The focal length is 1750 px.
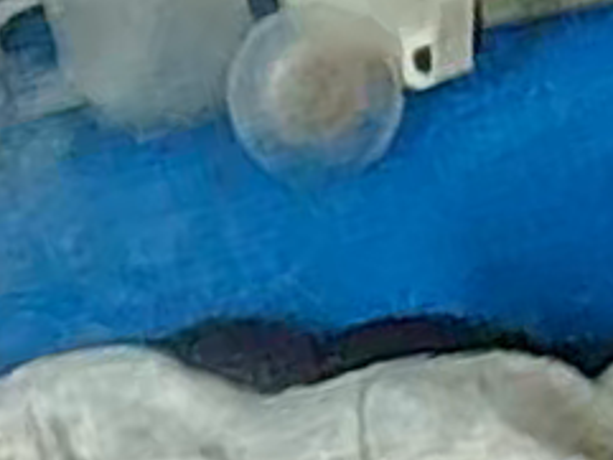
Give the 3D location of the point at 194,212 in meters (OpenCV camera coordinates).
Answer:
(-0.040, -0.006, 0.633)

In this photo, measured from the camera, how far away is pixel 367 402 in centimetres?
47.2

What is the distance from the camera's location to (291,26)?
2.124ft

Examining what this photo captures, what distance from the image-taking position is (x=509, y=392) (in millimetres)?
554

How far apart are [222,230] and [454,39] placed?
108mm

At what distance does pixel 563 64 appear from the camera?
667 mm

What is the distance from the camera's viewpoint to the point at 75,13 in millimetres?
613

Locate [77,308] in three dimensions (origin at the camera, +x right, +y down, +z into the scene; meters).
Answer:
(-0.080, 0.028, 0.616)

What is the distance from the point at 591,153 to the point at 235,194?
0.138m

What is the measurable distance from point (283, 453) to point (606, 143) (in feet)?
0.834

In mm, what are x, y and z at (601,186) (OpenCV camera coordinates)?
(112, -16, 664)

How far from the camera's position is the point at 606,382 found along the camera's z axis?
57.5cm

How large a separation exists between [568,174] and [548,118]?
0.074 feet

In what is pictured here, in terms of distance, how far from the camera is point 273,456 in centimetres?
46.4

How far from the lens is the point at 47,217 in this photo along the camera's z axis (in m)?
0.636

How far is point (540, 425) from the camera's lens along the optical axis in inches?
21.79
